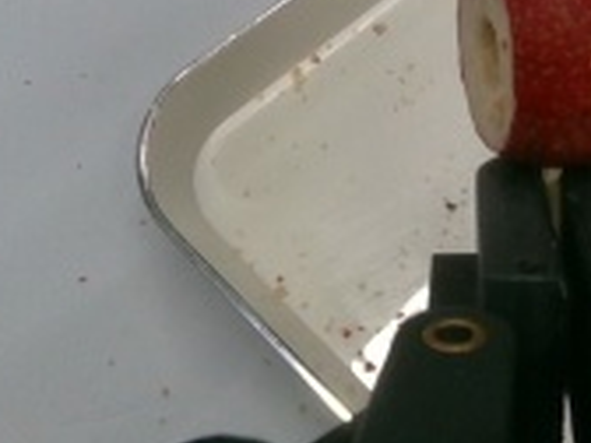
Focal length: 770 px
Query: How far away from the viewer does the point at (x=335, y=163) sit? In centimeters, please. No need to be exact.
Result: 20
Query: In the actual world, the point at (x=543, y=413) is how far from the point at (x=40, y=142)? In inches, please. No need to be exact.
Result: 7
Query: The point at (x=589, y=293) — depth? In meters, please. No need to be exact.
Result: 0.07
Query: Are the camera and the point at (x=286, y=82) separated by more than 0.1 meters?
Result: Yes
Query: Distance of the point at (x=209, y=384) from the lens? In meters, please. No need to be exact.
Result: 0.18
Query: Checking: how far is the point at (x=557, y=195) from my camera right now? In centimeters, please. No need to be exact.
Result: 9
